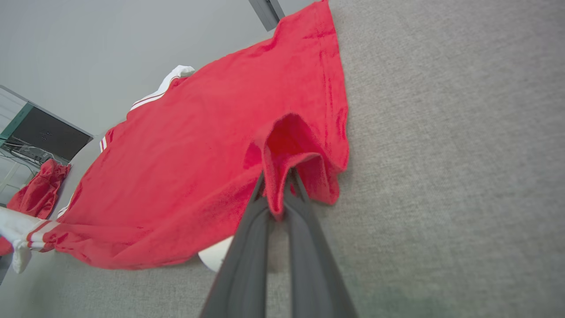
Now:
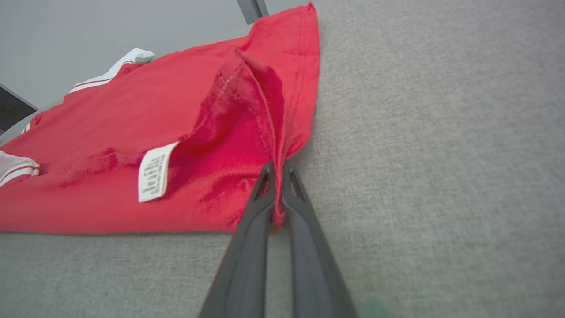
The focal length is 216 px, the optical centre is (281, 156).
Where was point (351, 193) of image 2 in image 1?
[385, 165]
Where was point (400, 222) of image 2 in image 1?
[433, 184]
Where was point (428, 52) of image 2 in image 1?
[445, 29]
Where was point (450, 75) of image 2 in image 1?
[468, 47]
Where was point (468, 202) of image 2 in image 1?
[494, 159]
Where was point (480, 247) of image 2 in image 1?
[508, 196]
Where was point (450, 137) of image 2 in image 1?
[473, 105]
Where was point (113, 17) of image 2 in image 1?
[147, 44]
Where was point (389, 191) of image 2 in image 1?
[420, 159]
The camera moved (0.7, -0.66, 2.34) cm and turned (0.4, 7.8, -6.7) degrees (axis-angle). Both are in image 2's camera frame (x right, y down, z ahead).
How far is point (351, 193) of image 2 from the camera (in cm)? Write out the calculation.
Match in image 1: (385, 165)
Lens distortion: small
Without the rotation = (385, 165) rotated by (-0.4, -7.8, 6.7) degrees = (349, 176)
Parallax in y = 176 - 193 = -17 px
Pixels from centre = 176 - 156 = 20 px
Depth = (focal length * move down - pixels from centre * move ahead) / parallax = (216 * (-0.66) - 20 * 2.34) / (-17) = (-142.56 - 46.8) / (-17) = -189.36 / (-17) = 11.1 cm
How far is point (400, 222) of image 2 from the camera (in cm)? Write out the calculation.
Match in image 1: (433, 184)
Lens distortion: small
Without the rotation = (433, 184) rotated by (-0.4, -7.8, 6.7) degrees = (389, 198)
Parallax in y = 198 - 222 = -24 px
Pixels from centre = 198 - 156 = 42 px
Depth = (focal length * move down - pixels from centre * move ahead) / parallax = (216 * (-0.66) - 42 * 2.34) / (-24) = (-142.56 - 98.28) / (-24) = -240.84 / (-24) = 10.0 cm
